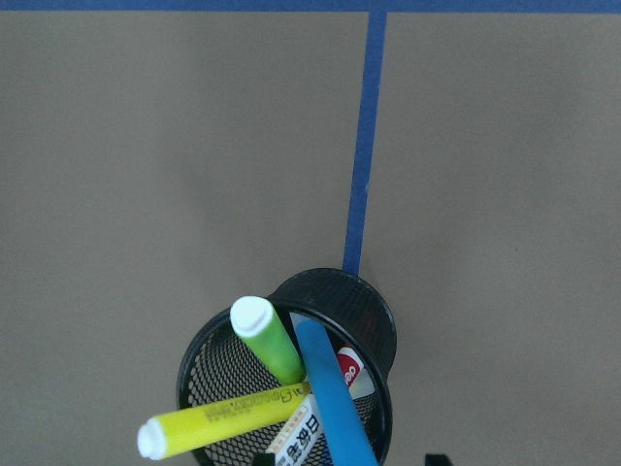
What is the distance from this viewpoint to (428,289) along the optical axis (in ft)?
0.834

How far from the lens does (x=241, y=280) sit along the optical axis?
280 millimetres

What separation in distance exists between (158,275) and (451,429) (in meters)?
0.204

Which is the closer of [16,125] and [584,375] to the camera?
[584,375]

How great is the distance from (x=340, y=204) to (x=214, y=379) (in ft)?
0.384

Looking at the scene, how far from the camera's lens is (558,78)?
9.04 inches

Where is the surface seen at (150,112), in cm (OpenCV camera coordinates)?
(-10.2, -7.6, 28.5)

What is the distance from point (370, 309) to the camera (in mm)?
237

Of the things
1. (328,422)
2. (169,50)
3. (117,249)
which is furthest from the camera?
(117,249)

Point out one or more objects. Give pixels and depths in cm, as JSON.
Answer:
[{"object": "white printed barrel", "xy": [298, 443], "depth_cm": 18.9}]

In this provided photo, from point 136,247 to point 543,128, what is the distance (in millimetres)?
253

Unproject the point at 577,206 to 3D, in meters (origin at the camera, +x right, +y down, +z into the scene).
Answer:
(0.139, -0.013, 0.233)

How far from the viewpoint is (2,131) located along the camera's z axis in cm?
31.4

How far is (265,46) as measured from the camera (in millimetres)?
264

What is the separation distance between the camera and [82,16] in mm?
291

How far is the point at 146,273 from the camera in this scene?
29.6 centimetres

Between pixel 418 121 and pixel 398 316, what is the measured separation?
11.1 centimetres

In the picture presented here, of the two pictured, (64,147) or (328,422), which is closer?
(328,422)
